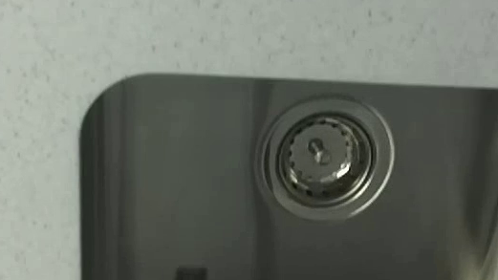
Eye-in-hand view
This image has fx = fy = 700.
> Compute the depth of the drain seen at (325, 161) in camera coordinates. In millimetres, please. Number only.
619
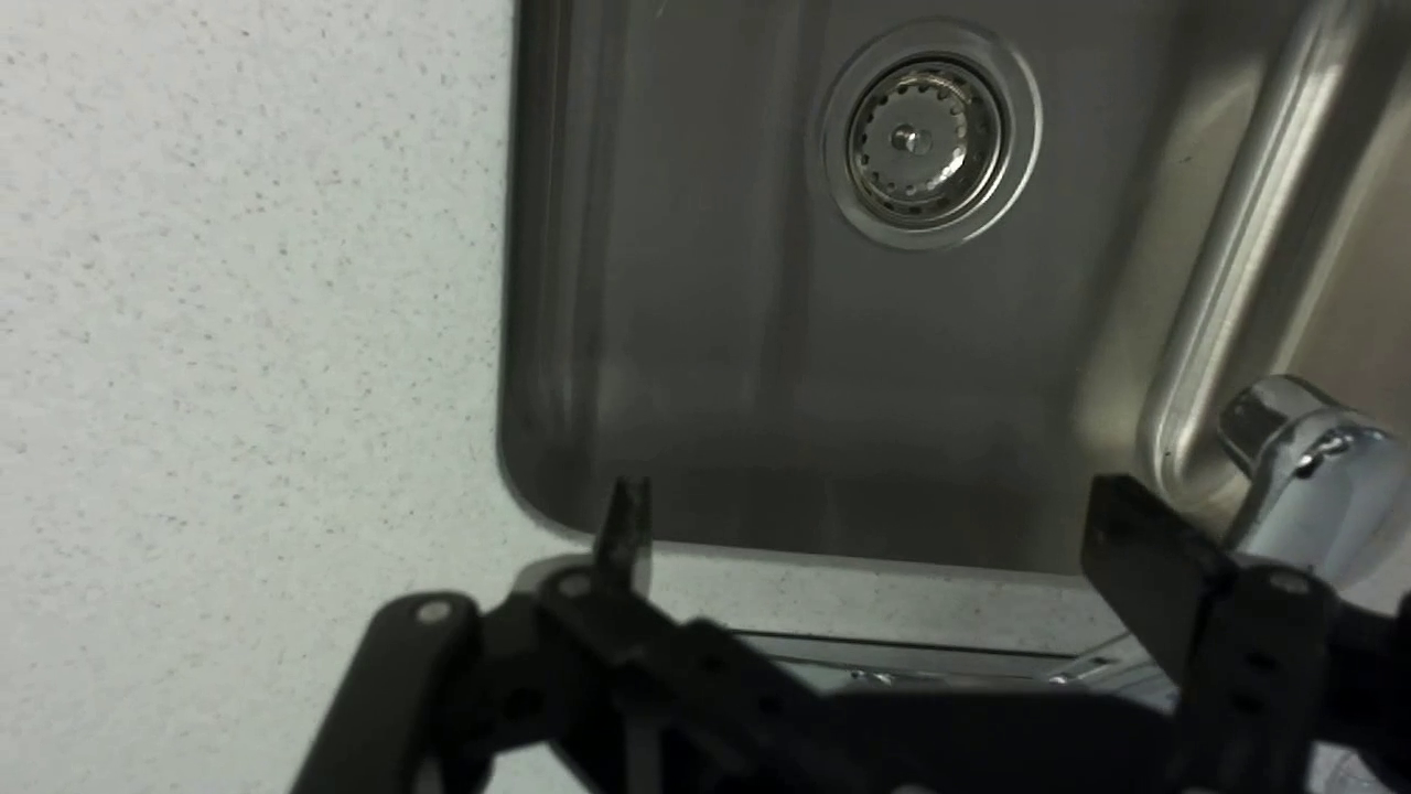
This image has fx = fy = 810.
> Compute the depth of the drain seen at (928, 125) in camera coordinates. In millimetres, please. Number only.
431
